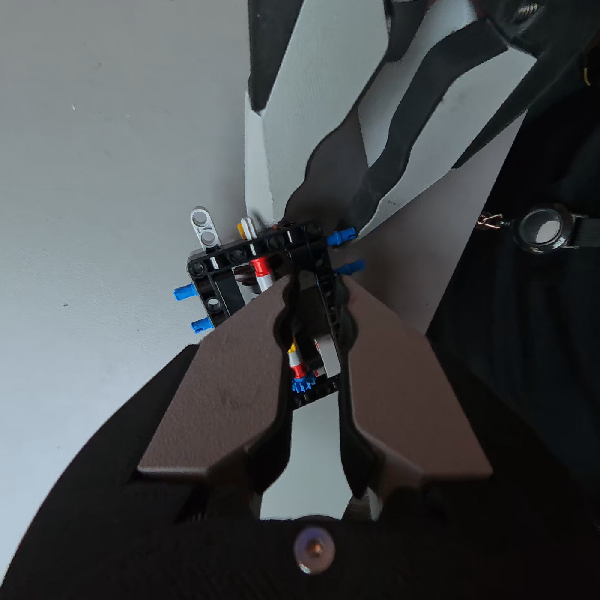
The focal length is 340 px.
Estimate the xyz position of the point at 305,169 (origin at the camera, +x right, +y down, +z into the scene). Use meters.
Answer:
(0.002, -0.044, 0.118)

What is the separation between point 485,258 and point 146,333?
0.230 meters

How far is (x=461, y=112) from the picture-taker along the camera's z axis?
110mm

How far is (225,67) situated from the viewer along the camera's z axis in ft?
0.528

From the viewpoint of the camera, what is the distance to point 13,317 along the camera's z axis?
6.45 inches

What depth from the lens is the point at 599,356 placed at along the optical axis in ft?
0.636

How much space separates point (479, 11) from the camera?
0.332ft

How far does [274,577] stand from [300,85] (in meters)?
0.107

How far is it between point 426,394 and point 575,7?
4.28 inches

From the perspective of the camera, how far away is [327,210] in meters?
0.181

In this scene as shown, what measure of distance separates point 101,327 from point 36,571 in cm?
13.5

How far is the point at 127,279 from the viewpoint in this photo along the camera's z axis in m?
0.170

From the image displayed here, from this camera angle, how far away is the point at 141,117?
0.521 feet

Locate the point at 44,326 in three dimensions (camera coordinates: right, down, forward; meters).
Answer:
(-0.118, 0.012, 0.167)

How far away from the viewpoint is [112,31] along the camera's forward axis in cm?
15.1

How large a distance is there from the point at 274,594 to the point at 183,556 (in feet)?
0.046

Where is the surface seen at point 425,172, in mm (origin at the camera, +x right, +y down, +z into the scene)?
(48, -48, 129)
